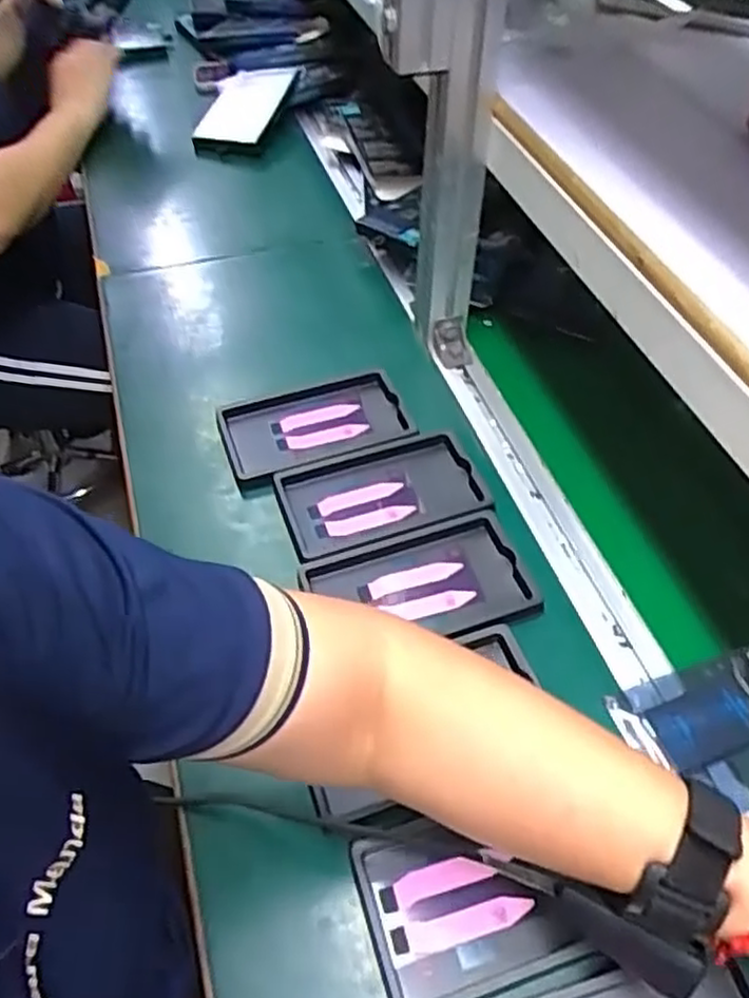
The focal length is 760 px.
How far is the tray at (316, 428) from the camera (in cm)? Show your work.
Opposite edges: (225, 450), (399, 398)
Real size ≈ 16.1 cm
Size in pixels = √((399 − 225)² + (450 − 398)²) = 182 px
Depth = focal length × real size / size in pixels = 760 × 16.1 / 182 = 67.2 cm
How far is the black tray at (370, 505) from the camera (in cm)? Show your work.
Opposite edges: (284, 521), (471, 465)
Real size ≈ 16.0 cm
Size in pixels = √((471 − 284)² + (521 − 465)²) = 195 px
Depth = focal length × real size / size in pixels = 760 × 16.0 / 195 = 62.4 cm
